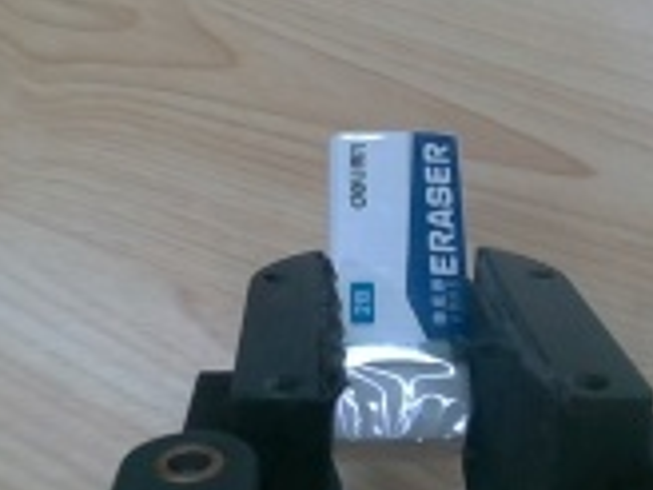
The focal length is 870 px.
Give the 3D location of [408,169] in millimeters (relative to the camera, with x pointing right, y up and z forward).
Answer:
(9, 8, 96)

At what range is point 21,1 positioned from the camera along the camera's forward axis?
188 mm

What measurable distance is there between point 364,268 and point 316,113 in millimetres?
80

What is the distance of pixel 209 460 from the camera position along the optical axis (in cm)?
6.9

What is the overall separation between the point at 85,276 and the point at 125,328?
0.043 feet

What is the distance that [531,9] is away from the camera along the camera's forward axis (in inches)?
6.96

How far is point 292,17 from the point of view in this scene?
180 mm

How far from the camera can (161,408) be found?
13.8cm

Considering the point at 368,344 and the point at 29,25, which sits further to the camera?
the point at 29,25

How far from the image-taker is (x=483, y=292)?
8.9 centimetres

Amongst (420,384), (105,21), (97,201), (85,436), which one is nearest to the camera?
(420,384)

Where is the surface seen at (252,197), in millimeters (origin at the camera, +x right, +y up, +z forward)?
(-13, 9, 158)

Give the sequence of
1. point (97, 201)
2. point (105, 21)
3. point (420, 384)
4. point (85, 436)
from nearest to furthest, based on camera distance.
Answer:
1. point (420, 384)
2. point (85, 436)
3. point (97, 201)
4. point (105, 21)

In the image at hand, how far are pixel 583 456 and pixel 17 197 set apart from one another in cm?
12.3

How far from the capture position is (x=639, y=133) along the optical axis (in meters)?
0.159

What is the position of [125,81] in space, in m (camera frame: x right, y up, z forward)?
(-0.040, 0.033, 0.174)

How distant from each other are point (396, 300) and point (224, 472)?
30 millimetres

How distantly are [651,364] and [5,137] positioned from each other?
125mm

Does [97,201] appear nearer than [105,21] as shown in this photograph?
Yes

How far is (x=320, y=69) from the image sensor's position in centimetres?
17.2

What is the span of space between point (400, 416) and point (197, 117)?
9.8 cm

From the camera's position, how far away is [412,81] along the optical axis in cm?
16.9

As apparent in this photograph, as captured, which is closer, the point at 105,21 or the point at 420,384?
the point at 420,384
